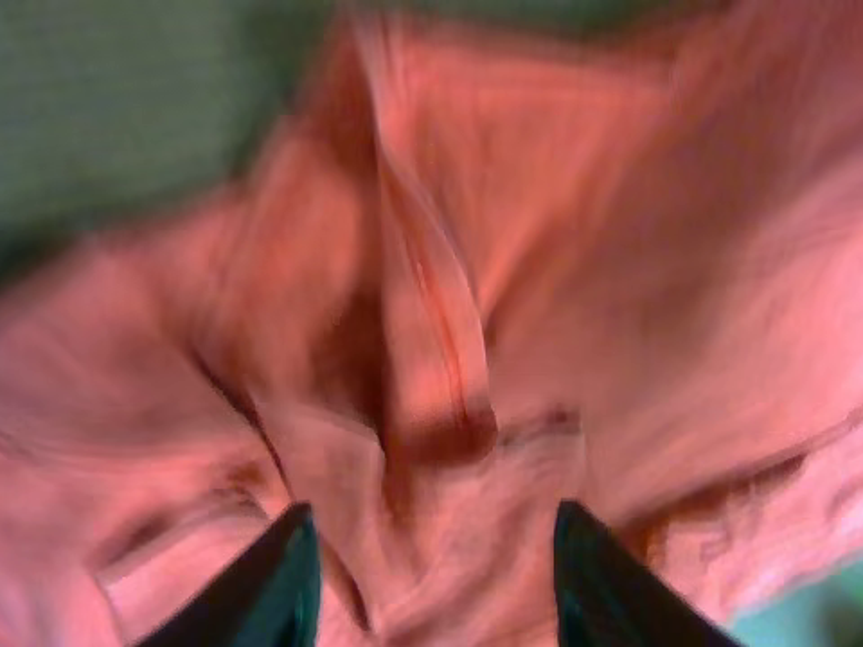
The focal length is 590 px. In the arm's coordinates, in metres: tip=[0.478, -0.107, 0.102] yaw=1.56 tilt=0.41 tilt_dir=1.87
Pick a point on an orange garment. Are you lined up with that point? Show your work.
Orange garment: pixel (579, 270)
Going straight down, the gripper lands at: (311, 324)
Gap right in the picture ≈ 0.100 m
Gap up in the picture ≈ 0.011 m
Picture right, in the arm's axes = (cos(yaw), sin(yaw)) = (cos(1.56), sin(1.56)) = (0.011, 1.000)
Picture up, in the arm's axes = (-sin(yaw), cos(yaw)) = (-1.000, 0.011)
Move = gap right · picture right + gap up · picture up = 0.100 · (0.011, 1.000) + 0.011 · (-1.000, 0.011) = (-0.010, 0.100) m
Target = tip + move = (0.478, -0.107) + (-0.010, 0.100) = (0.468, -0.007) m
Length of the move = √((-0.010)² + 0.100²) = 0.100 m
Lined up (within 0.02 m)? 0.100 ≥ 0.02, so no
